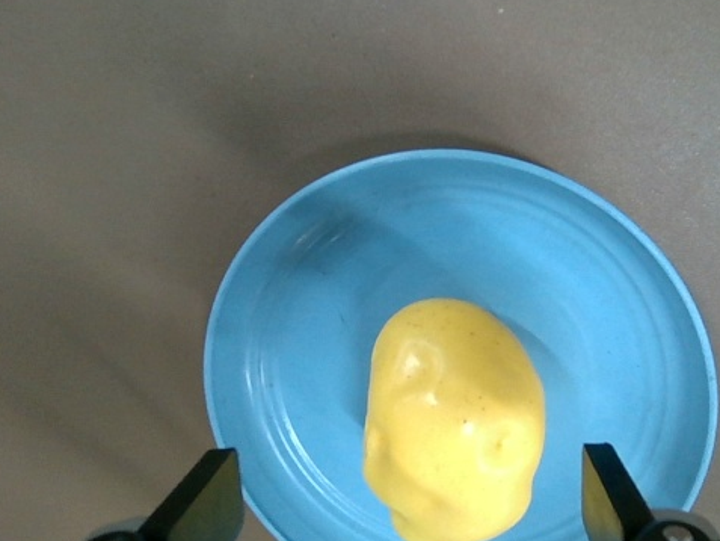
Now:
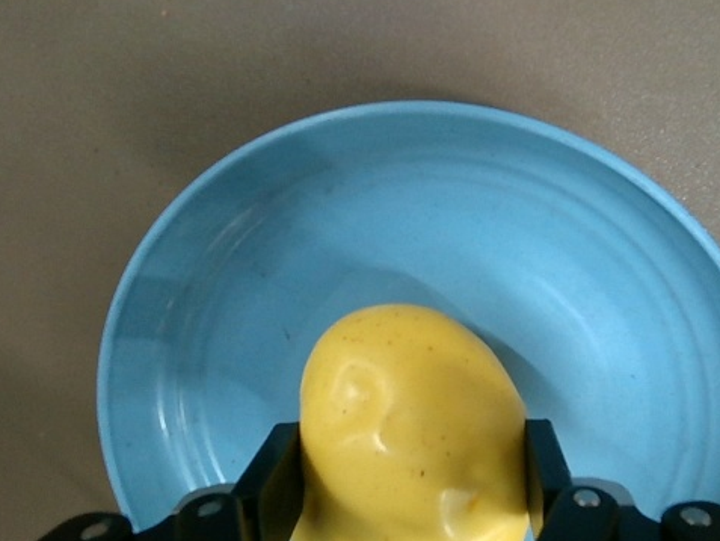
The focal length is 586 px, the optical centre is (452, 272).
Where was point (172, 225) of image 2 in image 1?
[261, 237]
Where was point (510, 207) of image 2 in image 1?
[513, 223]
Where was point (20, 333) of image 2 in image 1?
[138, 317]
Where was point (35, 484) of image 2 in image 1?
[147, 435]
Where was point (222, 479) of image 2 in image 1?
[292, 430]
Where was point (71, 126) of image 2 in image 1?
[180, 160]
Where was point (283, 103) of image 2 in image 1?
[341, 143]
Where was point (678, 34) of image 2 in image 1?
[641, 90]
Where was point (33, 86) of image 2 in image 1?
[153, 131]
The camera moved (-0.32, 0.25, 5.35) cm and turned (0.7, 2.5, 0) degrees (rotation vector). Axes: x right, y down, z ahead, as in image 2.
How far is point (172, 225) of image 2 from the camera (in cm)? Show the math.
Same point in image 1: (261, 237)
Lens distortion: small
Without the rotation = (261, 237) rotated by (-0.7, -2.5, 0) degrees = (232, 244)
Parallax in x = 232 - 172 = 60 px
Pixels from centre = 232 - 452 = -220 px
Depth = (focal length * move right - pixels from centre * move ahead) / parallax = (586 * (-0.32) - (-220) * 5.35) / 60 = (-187.52 - (-1177)) / 60 = 989.48 / 60 = 16.5 cm
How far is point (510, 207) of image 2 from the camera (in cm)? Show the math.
Same point in image 1: (513, 223)
Lens distortion: small
Without the rotation = (513, 223) rotated by (-0.7, -2.5, 0) degrees = (487, 230)
Parallax in x = 487 - 510 = -23 px
Pixels from centre = 487 - 452 = 35 px
Depth = (focal length * move right - pixels from centre * move ahead) / parallax = (586 * (-0.32) - 35 * 5.35) / (-23) = (-187.52 - 187.25) / (-23) = -374.77 / (-23) = 16.3 cm
